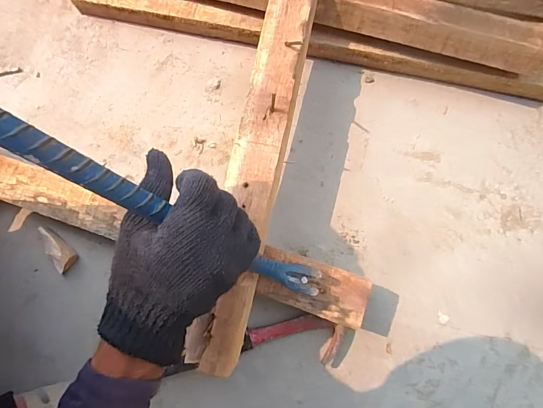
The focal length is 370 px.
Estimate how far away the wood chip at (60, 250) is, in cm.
48.3
